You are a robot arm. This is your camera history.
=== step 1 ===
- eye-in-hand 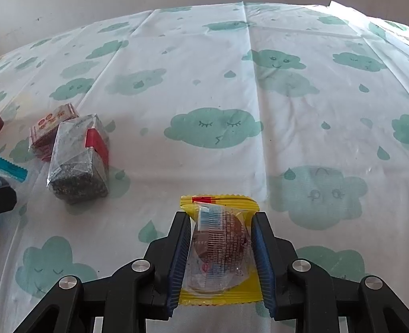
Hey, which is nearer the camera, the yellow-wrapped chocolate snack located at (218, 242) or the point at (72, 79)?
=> yellow-wrapped chocolate snack located at (218, 242)
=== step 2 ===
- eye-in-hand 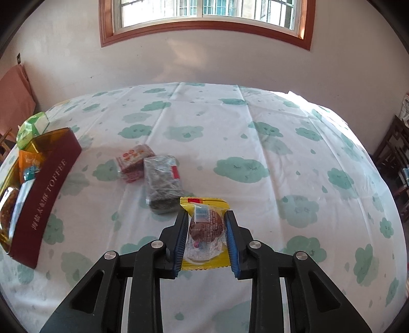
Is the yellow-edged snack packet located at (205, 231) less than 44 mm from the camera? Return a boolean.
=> false
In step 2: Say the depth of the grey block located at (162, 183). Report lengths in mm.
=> 149
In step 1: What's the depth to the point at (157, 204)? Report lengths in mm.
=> 146
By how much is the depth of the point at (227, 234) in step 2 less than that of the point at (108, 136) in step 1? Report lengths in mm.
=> 88
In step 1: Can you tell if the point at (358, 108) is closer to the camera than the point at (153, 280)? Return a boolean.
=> false
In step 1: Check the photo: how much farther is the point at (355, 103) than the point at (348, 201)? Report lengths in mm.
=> 52
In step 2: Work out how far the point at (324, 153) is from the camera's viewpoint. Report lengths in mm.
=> 235
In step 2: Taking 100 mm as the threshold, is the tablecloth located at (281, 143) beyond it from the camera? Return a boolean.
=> true
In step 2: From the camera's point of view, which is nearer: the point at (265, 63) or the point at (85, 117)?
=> point at (85, 117)
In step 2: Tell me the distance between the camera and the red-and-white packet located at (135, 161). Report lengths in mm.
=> 172
